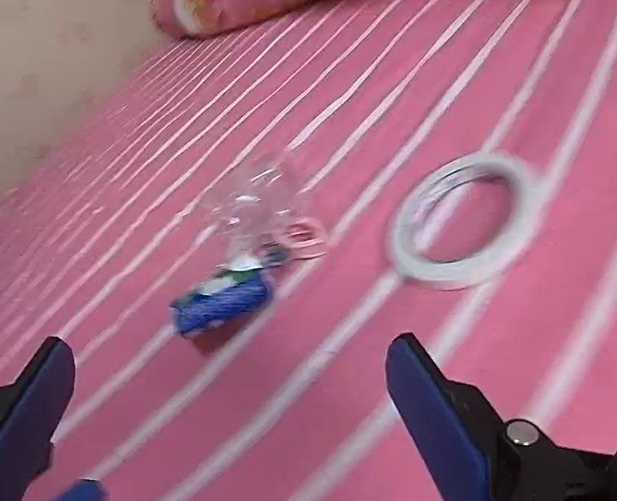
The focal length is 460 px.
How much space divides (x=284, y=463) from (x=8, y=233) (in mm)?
879

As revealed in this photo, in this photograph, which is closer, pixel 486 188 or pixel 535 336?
pixel 535 336

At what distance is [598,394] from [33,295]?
24.69 inches

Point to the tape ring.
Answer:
[463,219]

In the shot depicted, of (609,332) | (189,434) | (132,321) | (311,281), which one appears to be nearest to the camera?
(609,332)

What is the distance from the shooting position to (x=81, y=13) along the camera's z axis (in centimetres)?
129.8

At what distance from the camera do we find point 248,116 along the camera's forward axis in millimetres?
535

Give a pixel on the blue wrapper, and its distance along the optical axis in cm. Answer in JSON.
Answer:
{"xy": [225, 302], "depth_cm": 30.4}

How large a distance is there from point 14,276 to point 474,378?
2.295 feet

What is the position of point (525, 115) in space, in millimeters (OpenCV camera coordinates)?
(164, -95, 301)

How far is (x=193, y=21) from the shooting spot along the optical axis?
36.10 inches

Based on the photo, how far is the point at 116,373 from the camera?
347 millimetres

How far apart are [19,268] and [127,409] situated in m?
0.47

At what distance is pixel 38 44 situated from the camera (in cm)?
124.7

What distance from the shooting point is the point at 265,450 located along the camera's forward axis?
0.24 m

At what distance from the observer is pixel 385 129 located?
37.9 centimetres

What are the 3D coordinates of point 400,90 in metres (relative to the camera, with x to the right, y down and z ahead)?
(0.091, -0.150, 0.411)

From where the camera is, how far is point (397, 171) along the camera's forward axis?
1.108 ft

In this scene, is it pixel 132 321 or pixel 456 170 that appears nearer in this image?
pixel 456 170
